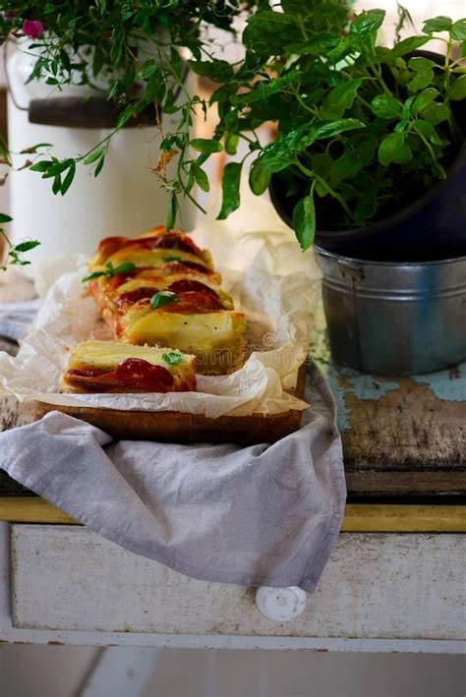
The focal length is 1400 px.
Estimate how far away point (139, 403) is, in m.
1.039
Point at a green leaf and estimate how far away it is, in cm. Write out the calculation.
Position in the image: (305, 220)
Edges: (303, 251), (314, 180)
Size in pixels = √((314 − 303)² + (251 − 180)²) = 72 px
Actual size ≈ 5.3 cm
Distance = focal length × actual size ÷ size in pixels = 1400 × 5.3 ÷ 72 = 103.1 cm
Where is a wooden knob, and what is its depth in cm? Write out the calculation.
Position in the image: (280, 603)
Edges: (256, 602), (305, 604)
Size in pixels = √((305 − 256)² + (604 − 602)²) = 49 px
Actual size ≈ 3.5 cm
Distance = focal length × actual size ÷ size in pixels = 1400 × 3.5 ÷ 49 = 100.0 cm
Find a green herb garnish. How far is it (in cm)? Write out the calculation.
Position in the image: (110, 270)
Edges: (82, 278), (135, 264)
Size in pixels = √((135 − 82)² + (278 − 264)²) = 55 px
Actual size ≈ 4.9 cm
Distance = focal length × actual size ÷ size in pixels = 1400 × 4.9 ÷ 55 = 124.7 cm
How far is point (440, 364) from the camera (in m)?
1.178
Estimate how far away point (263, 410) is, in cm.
104.5
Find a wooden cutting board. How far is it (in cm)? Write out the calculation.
Position in the image: (188, 424)
Edges: (34, 414), (300, 424)
Size in pixels = √((300 − 34)² + (424 − 414)²) = 266 px
Actual size ≈ 19.9 cm
Distance = focal length × actual size ÷ size in pixels = 1400 × 19.9 ÷ 266 = 104.7 cm
